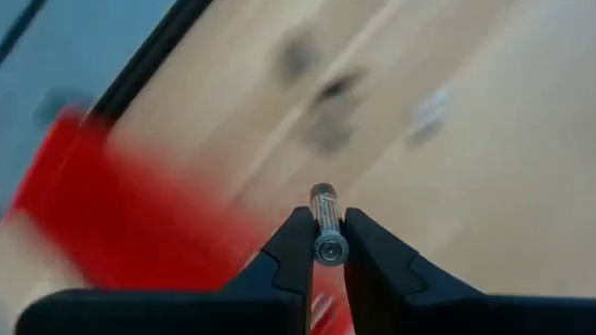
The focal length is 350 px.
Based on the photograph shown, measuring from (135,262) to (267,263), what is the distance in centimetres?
33.6

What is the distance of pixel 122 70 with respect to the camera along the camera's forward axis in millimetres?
373

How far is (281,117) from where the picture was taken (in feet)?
1.14

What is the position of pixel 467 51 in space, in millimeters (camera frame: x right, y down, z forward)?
(152, -104, 319)

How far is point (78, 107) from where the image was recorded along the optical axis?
15.49 inches

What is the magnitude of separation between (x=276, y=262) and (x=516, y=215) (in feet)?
1.00

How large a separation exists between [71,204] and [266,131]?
204mm

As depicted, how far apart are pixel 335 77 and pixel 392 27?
6.9cm

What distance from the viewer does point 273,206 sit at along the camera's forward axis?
34.6 cm

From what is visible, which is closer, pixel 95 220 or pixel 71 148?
pixel 71 148

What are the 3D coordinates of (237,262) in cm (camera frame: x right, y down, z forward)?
(-6.1, 9.5, 35.0)

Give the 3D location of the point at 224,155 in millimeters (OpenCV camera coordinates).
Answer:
(-76, -13, 357)

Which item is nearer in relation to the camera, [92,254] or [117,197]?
[92,254]

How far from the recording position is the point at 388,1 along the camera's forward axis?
333 mm

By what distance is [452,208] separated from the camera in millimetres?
316

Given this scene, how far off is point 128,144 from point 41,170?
9.3 cm

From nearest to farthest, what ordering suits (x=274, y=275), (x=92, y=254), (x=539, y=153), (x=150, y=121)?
(x=274, y=275), (x=539, y=153), (x=92, y=254), (x=150, y=121)

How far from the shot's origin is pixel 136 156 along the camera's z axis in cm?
37.6

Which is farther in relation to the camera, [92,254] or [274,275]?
[92,254]

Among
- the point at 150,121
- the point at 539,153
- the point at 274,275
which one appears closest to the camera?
the point at 274,275

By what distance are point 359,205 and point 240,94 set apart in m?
0.16

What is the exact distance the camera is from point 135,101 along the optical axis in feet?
1.24

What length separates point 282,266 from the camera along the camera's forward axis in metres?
0.07
